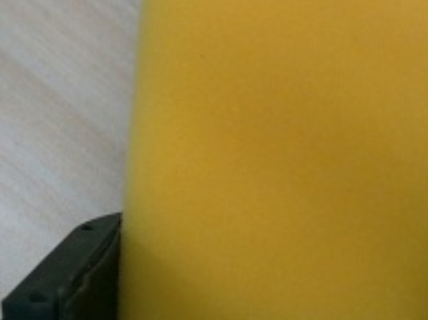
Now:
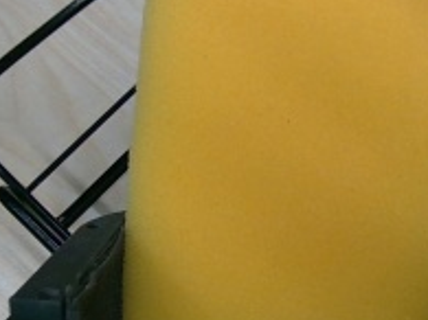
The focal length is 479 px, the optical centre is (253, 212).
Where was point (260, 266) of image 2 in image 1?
moved
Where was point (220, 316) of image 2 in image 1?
moved
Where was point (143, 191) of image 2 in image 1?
moved
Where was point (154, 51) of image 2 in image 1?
moved
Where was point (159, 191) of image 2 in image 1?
moved
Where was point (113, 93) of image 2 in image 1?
out of view
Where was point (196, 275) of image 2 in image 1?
moved
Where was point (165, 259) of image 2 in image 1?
moved
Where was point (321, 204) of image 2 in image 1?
moved
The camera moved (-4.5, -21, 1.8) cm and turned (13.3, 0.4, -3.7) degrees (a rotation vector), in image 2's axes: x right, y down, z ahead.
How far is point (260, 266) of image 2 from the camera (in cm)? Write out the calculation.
Match in image 1: it moved, so can't triangulate
Depth ≈ 8.7 cm
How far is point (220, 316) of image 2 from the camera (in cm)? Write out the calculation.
Match in image 1: it moved, so can't triangulate
Depth ≈ 8.7 cm
